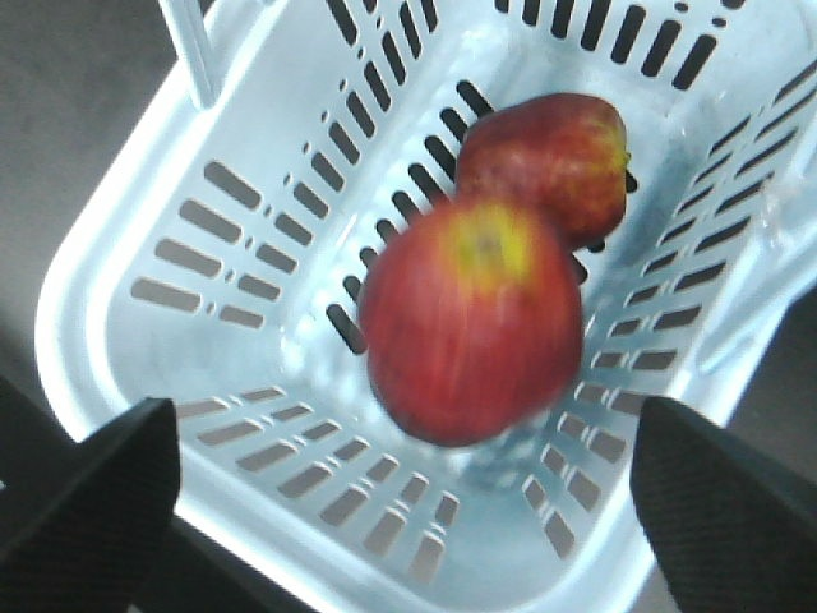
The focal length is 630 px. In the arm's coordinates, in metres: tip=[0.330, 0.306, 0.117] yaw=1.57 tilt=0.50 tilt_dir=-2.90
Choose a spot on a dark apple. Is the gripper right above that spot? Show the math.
Dark apple: at (469, 316)
Spot straight below the gripper: (444, 406)
Gap right in the image ≈ 0.009 m
Gap up in the image ≈ 0.029 m
Image right, in the arm's axes = (cos(yaw), sin(yaw)) = (cos(1.57), sin(1.57)) = (0.001, 1.000)
Image up, in the arm's axes = (-sin(yaw), cos(yaw)) = (-1.000, 0.001)
Move = gap right × image right + gap up × image up = 0.009 × (0.001, 1.000) + 0.029 × (-1.000, 0.001) = (-0.029, 0.009) m
Target = tip + move = (0.330, 0.306) + (-0.029, 0.009) = (0.301, 0.315) m
Length of the move = √((-0.029)² + 0.009²) = 0.030 m
Lined up (within 0.02 m)? 0.030 ≥ 0.02, so no
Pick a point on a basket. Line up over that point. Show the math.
Basket: at (206, 275)
Spot straight below the gripper: (444, 406)
Gap right in the image ≈ -0.094 m
Gap up in the image ≈ 0.047 m
Image right, in the arm's axes = (cos(yaw), sin(yaw)) = (cos(1.57), sin(1.57)) = (0.001, 1.000)
Image up, in the arm's axes = (-sin(yaw), cos(yaw)) = (-1.000, 0.001)
Move = gap right × image right + gap up × image up = -0.094 × (0.001, 1.000) + 0.047 × (-1.000, 0.001) = (-0.047, -0.094) m
Target = tip + move = (0.330, 0.306) + (-0.047, -0.094) = (0.283, 0.212) m
Length of the move = √((-0.047)² + (-0.094)²) = 0.105 m
Lined up to begin with (within 0.02 m)? 0.105 ≥ 0.02, so no
